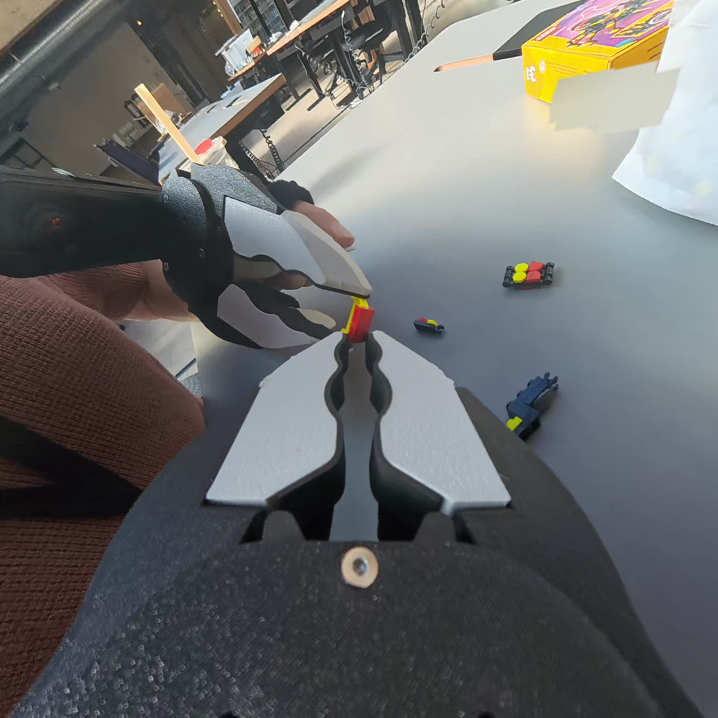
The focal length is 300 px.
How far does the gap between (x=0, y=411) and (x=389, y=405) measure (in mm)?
203

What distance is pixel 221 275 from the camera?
7.22 inches

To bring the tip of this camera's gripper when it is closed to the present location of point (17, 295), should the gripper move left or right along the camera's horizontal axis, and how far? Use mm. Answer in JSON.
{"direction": "left", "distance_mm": 209}

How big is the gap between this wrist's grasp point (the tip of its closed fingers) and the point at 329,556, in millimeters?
102

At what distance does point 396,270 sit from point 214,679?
0.28m

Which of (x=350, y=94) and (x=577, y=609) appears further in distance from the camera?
(x=350, y=94)

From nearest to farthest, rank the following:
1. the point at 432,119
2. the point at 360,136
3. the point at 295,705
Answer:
the point at 295,705 < the point at 432,119 < the point at 360,136

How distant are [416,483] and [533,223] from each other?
24.6cm

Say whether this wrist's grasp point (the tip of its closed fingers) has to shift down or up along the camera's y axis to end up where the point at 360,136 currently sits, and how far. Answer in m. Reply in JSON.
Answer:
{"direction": "up", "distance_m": 0.380}

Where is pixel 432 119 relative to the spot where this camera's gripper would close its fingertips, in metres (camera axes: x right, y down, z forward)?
(0.104, -0.326, 0.280)

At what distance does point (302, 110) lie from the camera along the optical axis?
4.37m

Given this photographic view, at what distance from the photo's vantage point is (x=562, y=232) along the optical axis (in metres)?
0.22

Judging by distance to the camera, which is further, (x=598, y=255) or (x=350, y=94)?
(x=350, y=94)

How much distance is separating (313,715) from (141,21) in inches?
317.90

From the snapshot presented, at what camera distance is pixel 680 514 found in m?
0.12

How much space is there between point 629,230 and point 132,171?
2373 mm

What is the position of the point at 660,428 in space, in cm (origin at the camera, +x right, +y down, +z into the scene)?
(13.4, 3.1, 13.4)

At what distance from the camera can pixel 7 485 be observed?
145mm

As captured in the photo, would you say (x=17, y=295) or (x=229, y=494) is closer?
(x=229, y=494)

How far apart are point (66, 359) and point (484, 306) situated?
27.6cm

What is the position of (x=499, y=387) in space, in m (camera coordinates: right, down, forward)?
(0.083, 0.017, 0.178)

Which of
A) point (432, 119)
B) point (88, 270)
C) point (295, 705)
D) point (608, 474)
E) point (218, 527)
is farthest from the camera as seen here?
point (432, 119)

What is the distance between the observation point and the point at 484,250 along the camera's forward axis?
0.24m

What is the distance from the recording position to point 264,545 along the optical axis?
0.05m

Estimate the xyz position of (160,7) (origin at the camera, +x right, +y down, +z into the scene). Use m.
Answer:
(-3.183, -5.636, 4.832)

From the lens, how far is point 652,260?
17.6cm

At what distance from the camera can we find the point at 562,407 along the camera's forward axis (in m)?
0.16
